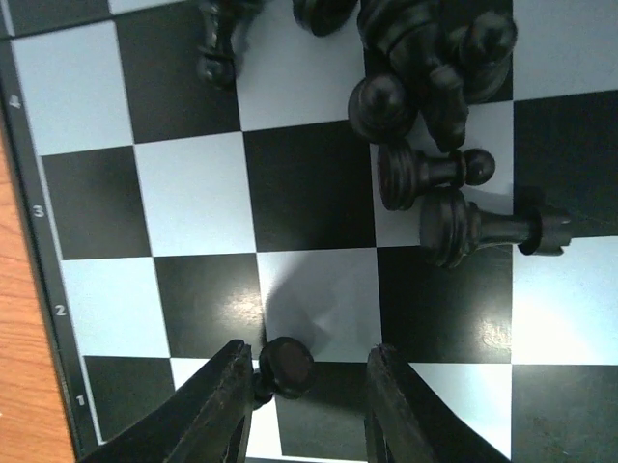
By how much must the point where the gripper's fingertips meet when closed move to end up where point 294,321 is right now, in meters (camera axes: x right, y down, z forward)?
(-0.005, -0.008, 0.007)

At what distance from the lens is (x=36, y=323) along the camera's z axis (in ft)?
0.465

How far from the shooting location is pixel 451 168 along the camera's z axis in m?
0.079

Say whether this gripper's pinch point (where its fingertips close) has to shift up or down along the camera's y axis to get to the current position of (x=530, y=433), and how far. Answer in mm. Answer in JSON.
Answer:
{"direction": "down", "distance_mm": 20}

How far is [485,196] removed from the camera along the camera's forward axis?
0.087m

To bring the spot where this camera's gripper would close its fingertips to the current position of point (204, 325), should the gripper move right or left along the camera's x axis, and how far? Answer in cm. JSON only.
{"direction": "left", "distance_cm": 3.2}

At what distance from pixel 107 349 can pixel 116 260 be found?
0.030 m

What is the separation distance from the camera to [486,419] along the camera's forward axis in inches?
3.86

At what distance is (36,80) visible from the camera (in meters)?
0.105

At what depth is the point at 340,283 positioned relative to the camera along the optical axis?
0.098 meters

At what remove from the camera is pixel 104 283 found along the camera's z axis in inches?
4.46

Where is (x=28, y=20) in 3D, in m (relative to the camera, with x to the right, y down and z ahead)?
(-0.076, -0.057, 0.102)

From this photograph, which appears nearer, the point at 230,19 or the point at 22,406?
the point at 230,19

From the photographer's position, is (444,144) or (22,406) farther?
(22,406)

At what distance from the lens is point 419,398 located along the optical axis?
0.064m

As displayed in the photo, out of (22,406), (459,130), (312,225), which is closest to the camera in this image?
(459,130)

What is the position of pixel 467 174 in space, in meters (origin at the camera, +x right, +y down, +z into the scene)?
(0.034, -0.012, 0.080)

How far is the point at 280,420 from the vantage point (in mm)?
110

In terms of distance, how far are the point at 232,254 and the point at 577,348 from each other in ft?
0.292

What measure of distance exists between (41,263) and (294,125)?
3.59 inches

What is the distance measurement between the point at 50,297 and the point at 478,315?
0.127 meters

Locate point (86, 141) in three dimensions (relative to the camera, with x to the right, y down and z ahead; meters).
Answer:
(-0.062, -0.025, 0.105)

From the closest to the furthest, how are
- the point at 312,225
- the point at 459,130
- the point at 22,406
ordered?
the point at 459,130, the point at 312,225, the point at 22,406

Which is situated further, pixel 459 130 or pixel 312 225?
pixel 312 225

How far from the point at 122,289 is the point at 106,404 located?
42mm

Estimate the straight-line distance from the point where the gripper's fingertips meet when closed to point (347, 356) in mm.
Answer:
11

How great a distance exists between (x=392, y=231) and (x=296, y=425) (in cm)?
6.4
